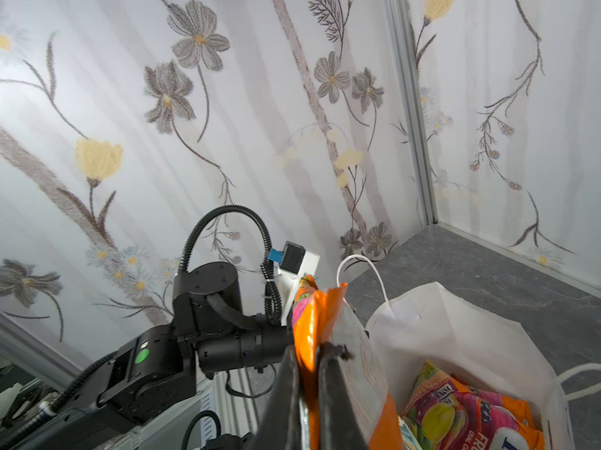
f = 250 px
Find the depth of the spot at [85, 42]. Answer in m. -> 0.427
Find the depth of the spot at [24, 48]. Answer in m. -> 0.405
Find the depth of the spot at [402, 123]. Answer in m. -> 0.713
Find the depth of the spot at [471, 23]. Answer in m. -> 0.485
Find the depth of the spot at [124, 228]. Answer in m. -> 0.544
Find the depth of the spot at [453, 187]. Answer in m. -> 0.732
